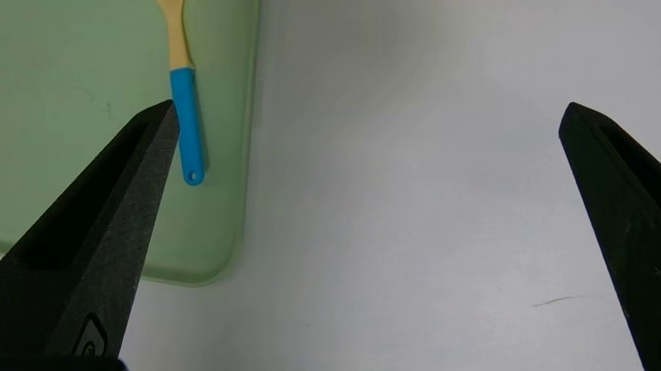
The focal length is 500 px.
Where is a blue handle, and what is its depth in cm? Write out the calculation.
Position in the image: (181, 75)
Edge pixels: (181, 68), (193, 185)
Size in the image = √((193 − 181)² + (185 − 68)²) = 118 px
Real size ≈ 7.7 cm
Distance from the camera = focal length × real size / size in the image = 500 × 7.7 / 118 = 32.6 cm
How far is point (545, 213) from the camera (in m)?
0.303
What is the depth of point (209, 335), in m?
0.344
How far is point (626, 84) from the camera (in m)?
0.295
